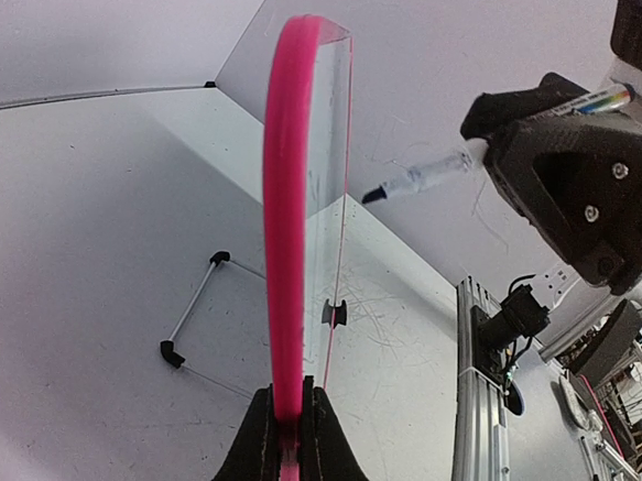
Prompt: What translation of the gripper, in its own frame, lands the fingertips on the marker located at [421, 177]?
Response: Right: 38 millimetres, up: 49 millimetres, forward: 39 millimetres

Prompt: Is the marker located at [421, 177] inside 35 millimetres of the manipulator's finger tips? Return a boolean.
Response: False

